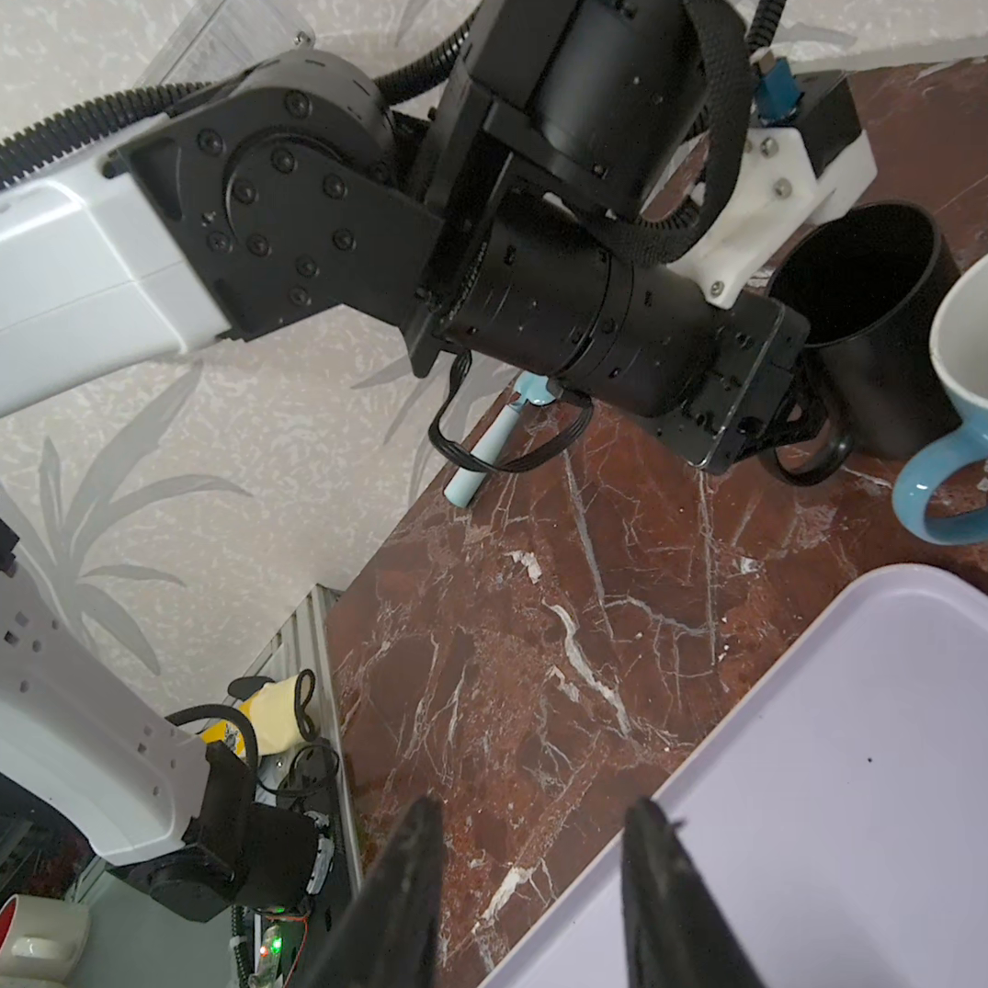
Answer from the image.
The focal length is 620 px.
left or right to line up w/ the upright black mug at (877,333)? Use a full sentence.
Answer: In the photo, the upright black mug at (877,333) is found to the right of the gripper.
Per the end effector's camera, does it need to go up or down to point at the upright black mug at (877,333)? Use a full sentence.
Answer: To line up on the upright black mug at (877,333), the camera view shows the gripper should go up.
